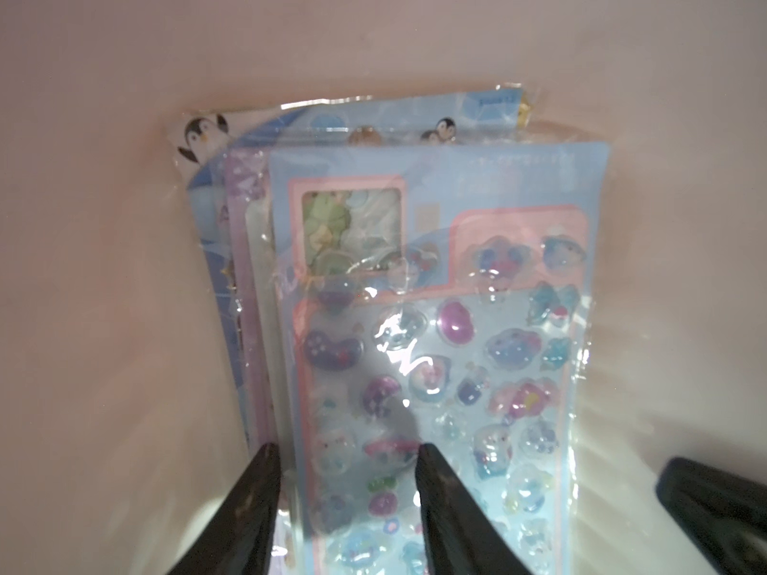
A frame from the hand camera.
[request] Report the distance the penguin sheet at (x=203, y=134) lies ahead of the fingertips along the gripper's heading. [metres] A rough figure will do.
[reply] Still 0.03 m.
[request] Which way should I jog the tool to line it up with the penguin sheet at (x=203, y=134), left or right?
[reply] Left for the penguin sheet at (x=203, y=134).
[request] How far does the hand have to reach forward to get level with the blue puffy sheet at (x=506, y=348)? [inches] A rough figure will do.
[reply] Still 1 in.
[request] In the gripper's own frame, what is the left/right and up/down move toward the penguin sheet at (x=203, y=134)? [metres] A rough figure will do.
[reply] Aligning the claw with the penguin sheet at (x=203, y=134) in the gripper's own frame takes 0.04 m to the left and 0.08 m up.
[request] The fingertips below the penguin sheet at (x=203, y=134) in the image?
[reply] Yes.
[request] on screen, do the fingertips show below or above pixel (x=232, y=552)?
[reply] The fingertips appear above pixel (x=232, y=552) in the image.
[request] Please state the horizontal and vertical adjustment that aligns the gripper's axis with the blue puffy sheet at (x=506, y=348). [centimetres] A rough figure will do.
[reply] Shift 5 cm to the right and 2 cm up.
